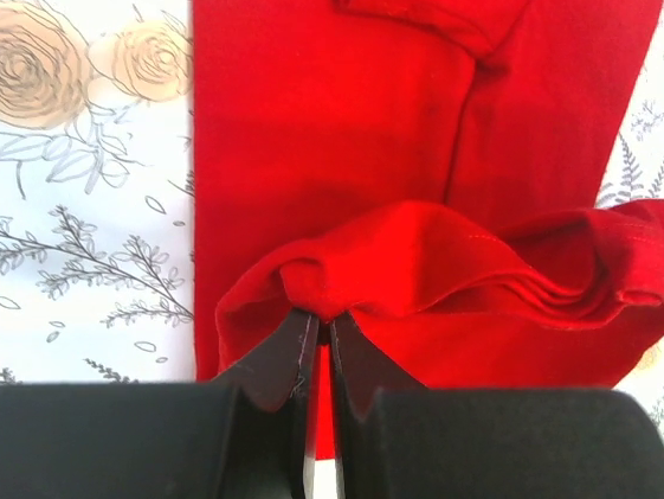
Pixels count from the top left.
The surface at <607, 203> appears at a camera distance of 26.8 centimetres.
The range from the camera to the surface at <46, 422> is 3.2 centimetres.
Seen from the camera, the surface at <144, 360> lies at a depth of 19.0 centimetres.
